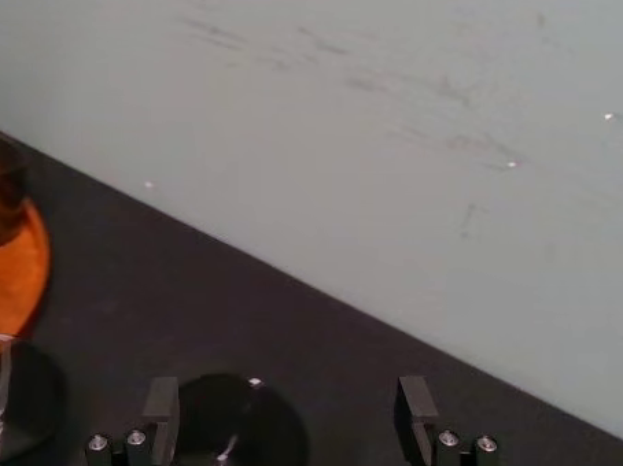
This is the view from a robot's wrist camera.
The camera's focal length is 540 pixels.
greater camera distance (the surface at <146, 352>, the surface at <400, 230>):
the surface at <400, 230>
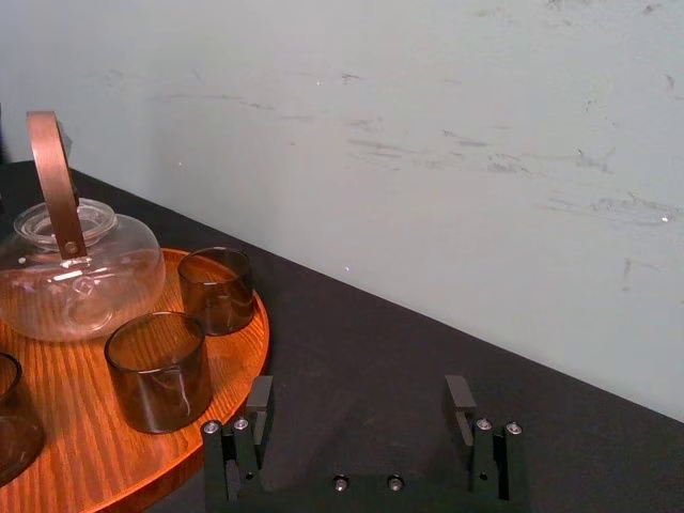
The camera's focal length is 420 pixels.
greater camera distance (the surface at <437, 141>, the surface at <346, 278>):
the surface at <346, 278>
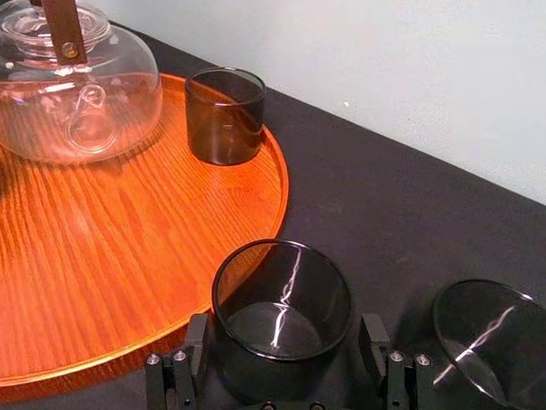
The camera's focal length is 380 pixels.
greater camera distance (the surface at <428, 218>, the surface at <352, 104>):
the surface at <352, 104>
